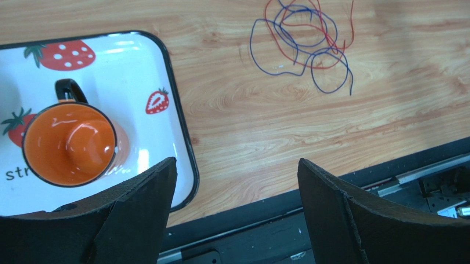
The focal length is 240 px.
Would the orange mug mostly fit inside a crop of the image's right half? -> No.
Is the orange mug more or less of a hazard to an arm working on the right side of the view than to one on the left? -> Less.
